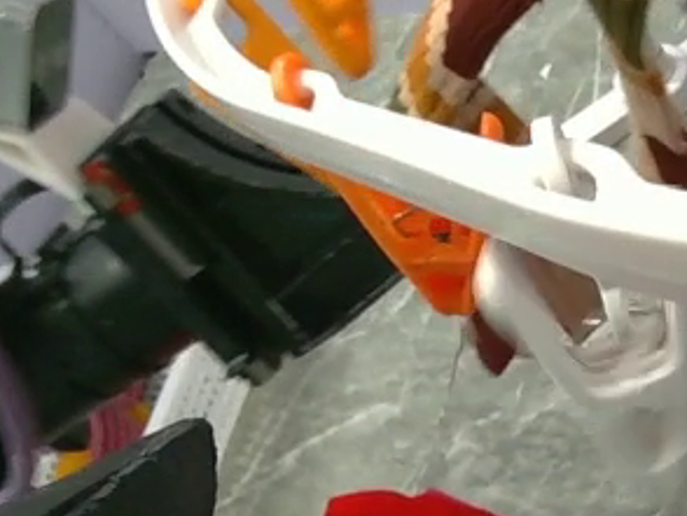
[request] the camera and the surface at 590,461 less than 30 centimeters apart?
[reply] No.
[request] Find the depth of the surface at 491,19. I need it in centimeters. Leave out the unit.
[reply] 30.4
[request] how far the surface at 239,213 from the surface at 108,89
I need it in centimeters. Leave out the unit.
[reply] 82.5
